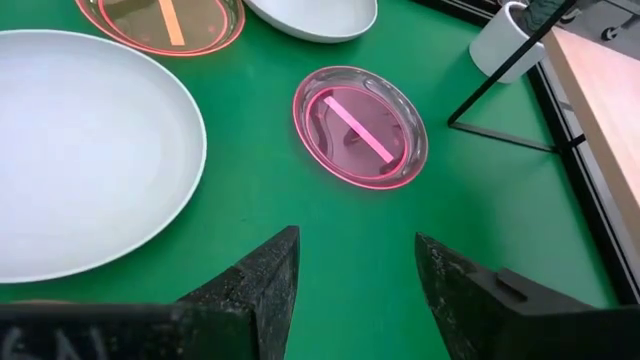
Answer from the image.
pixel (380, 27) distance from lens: 17.6 inches
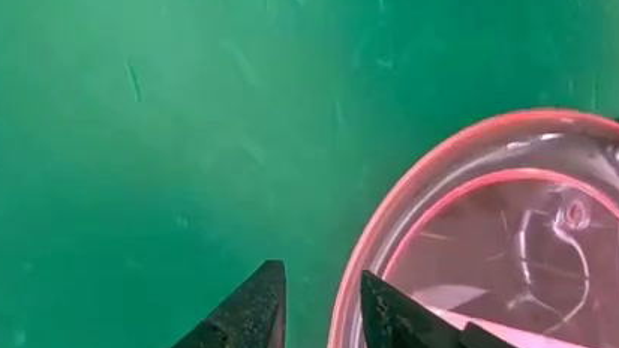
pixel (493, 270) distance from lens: 6.1 inches
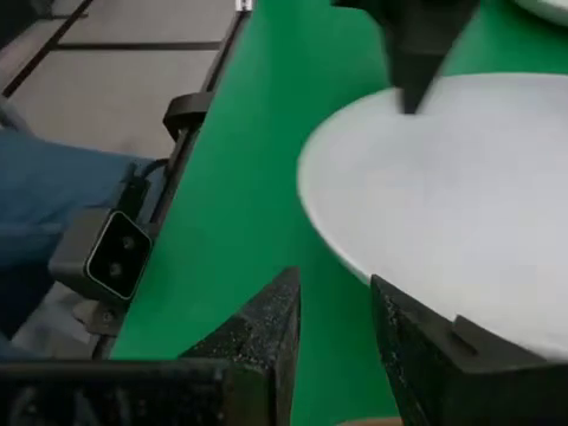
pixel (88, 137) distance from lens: 63.1 inches
